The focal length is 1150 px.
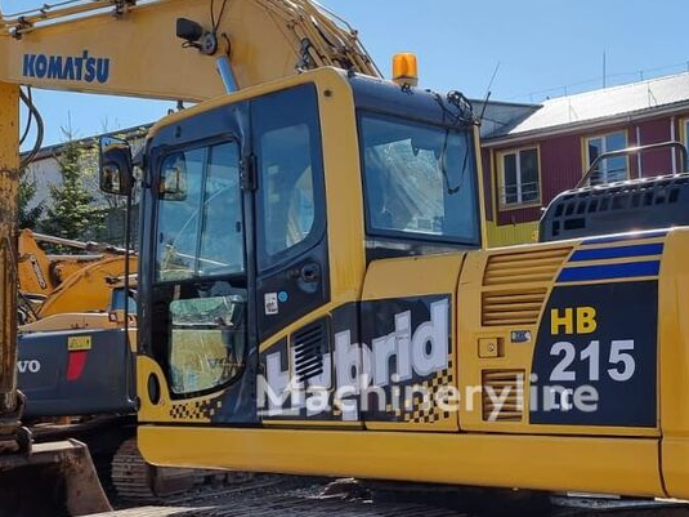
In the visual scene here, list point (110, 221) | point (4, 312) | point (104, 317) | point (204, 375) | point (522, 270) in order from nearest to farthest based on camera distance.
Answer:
point (522, 270), point (204, 375), point (4, 312), point (104, 317), point (110, 221)

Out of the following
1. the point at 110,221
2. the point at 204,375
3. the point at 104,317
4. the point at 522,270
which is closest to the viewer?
the point at 522,270

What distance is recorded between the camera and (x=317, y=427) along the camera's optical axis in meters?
5.33

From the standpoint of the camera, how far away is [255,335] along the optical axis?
5.65m

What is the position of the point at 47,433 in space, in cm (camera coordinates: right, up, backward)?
(-290, -172, -1138)

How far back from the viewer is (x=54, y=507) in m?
9.03

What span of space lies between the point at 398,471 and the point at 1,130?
4.89m

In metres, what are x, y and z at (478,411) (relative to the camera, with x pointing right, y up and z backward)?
(0.56, -0.64, -4.72)

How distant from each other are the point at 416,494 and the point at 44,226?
30314 millimetres

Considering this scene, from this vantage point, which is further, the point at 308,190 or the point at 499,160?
the point at 499,160

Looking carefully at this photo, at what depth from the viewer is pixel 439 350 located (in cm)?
489

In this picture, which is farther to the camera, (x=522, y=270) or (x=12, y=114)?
(x=12, y=114)

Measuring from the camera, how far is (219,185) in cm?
592

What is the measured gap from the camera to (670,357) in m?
4.15

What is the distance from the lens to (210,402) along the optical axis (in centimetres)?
588

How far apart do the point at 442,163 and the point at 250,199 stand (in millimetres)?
961

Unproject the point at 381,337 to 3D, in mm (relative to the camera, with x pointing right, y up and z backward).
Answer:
(168, -350, -5109)

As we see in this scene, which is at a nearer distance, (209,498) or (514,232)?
(209,498)

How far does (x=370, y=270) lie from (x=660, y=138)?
2197cm

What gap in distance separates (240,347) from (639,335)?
221cm

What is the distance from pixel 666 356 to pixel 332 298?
5.51 ft

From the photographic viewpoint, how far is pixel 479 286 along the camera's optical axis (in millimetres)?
4800

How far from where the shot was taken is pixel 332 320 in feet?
17.4
